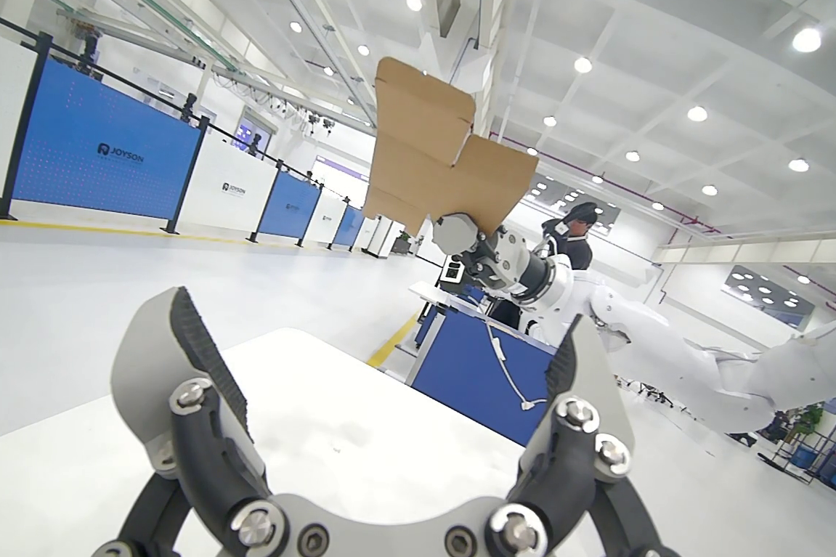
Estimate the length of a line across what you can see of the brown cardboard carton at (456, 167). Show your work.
Real size: about 14.9 cm
Opposite edges: (377, 136), (523, 193)
Apparent size = sqrt((523 - 377)^2 + (193 - 136)^2) = 157 px
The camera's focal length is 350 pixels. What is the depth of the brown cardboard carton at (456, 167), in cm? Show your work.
Distance from the camera = focal length * real size / apparent size = 350 * 14.9 / 157 = 33.2 cm
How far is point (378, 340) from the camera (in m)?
3.160
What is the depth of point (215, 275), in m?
2.825
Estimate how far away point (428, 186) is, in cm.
36.4
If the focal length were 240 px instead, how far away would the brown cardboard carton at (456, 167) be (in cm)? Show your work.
Distance from the camera = focal length * real size / apparent size = 240 * 14.9 / 157 = 22.8 cm
